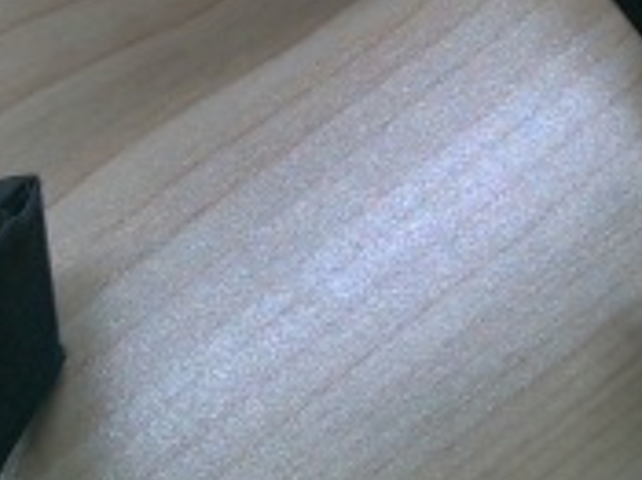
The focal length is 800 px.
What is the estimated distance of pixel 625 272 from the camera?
0.369 ft

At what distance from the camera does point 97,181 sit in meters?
0.114

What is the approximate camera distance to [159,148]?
0.384 ft

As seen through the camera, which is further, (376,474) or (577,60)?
(577,60)

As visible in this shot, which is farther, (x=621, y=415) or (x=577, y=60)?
(x=577, y=60)

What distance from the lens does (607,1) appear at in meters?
0.132

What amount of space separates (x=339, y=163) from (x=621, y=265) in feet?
0.140

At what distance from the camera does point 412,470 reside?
10.0 cm

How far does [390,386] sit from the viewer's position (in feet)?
0.342

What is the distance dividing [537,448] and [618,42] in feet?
0.222

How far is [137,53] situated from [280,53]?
2.2 cm

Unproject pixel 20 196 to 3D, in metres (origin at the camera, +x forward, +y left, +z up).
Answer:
(0.087, 0.033, 0.005)

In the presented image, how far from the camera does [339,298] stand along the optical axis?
10.9 cm

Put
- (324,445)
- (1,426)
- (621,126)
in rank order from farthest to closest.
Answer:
(621,126) → (324,445) → (1,426)

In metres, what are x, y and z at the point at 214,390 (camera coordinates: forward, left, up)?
(0.103, 0.014, -0.020)

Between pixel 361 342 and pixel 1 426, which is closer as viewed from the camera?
pixel 1 426

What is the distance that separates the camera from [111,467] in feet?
0.323

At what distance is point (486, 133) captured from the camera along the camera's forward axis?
0.120 metres

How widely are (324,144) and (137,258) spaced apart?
3.2 centimetres

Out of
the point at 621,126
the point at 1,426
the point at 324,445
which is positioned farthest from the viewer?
the point at 621,126

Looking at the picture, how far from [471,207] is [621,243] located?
2.2cm

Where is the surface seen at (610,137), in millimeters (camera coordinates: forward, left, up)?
(121, -44, 16)

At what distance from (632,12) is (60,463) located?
0.361ft
